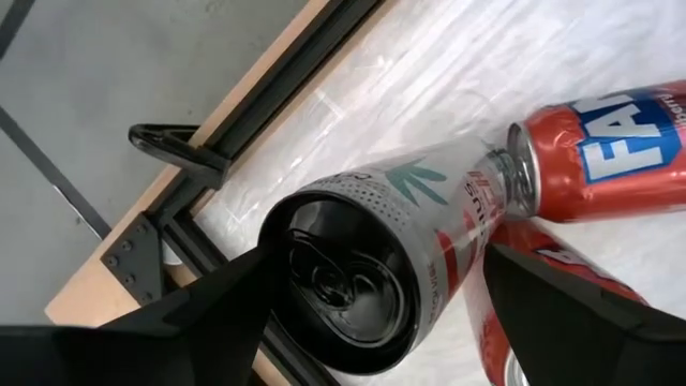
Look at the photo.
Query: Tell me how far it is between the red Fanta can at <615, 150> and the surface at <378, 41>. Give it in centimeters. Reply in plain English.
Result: Roughly 15.0 cm in a straight line.
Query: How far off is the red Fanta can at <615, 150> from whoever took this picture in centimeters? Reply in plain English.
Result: I'd estimate 15.7 cm.
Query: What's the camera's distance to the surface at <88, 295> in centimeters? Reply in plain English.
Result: It's roughly 31.7 cm from the lens.
